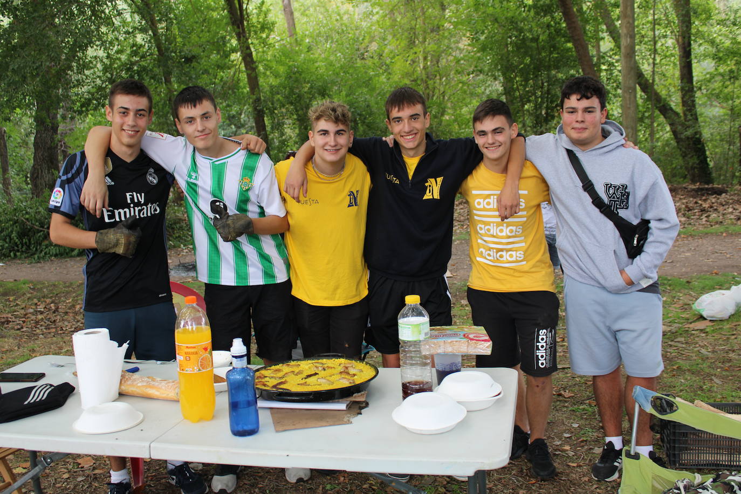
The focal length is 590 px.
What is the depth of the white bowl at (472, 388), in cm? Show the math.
Edges: (435, 390), (501, 386)
Real span: about 26.7 cm
Apparent span = sqrt((501 - 435)^2 + (390 - 386)^2) = 66 px
Depth = focal length * real span / apparent span = 590 * 26.7 / 66 = 238.7 cm
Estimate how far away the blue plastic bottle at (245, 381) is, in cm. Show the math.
Edges: (238, 338), (245, 436)
Real span: about 36.6 cm
Apparent span = sqrt((245 - 238)^2 + (436 - 338)^2) = 98 px
Depth = focal length * real span / apparent span = 590 * 36.6 / 98 = 220.3 cm
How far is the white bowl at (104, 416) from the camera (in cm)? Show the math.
Edges: (73, 427), (142, 413)
Real span: about 27.6 cm
Apparent span = sqrt((142 - 73)^2 + (427 - 413)^2) = 70 px
Depth = focal length * real span / apparent span = 590 * 27.6 / 70 = 232.6 cm
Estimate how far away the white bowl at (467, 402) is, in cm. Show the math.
Edges: (435, 391), (502, 389)
Real span: about 26.4 cm
Apparent span = sqrt((502 - 435)^2 + (391 - 389)^2) = 67 px
Depth = focal length * real span / apparent span = 590 * 26.4 / 67 = 232.5 cm
